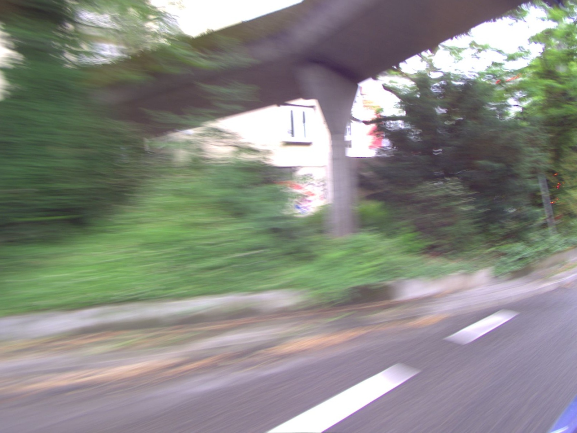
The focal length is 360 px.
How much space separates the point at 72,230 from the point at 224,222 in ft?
6.41

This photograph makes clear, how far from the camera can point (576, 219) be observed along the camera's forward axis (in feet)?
37.5

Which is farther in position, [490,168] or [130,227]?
[490,168]

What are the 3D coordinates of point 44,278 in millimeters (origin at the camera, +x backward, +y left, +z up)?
(-4228, 2778, -676)

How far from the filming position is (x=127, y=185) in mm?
7188

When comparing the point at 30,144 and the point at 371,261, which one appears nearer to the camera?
the point at 30,144

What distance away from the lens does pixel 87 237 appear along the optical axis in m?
5.00

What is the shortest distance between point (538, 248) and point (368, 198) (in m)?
4.23

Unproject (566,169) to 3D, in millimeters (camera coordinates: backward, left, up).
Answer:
(-9887, -7979, 1296)

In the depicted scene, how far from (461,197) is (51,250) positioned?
7.67 meters

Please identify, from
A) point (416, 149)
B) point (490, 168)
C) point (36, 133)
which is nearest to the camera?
point (36, 133)

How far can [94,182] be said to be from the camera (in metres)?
5.49

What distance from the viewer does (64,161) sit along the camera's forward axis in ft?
14.8

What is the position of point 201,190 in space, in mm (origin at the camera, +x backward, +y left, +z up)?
(-5250, 1264, 361)

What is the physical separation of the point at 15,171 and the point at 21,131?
477 mm

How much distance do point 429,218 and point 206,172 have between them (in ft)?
16.7

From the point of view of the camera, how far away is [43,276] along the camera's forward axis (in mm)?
3918

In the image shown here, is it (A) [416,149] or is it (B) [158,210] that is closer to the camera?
(B) [158,210]

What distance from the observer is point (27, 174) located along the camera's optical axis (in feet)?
14.4

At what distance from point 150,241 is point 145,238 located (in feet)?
0.85

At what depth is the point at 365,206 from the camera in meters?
10.9

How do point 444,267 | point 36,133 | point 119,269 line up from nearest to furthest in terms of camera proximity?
point 119,269, point 36,133, point 444,267

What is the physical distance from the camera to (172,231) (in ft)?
15.2
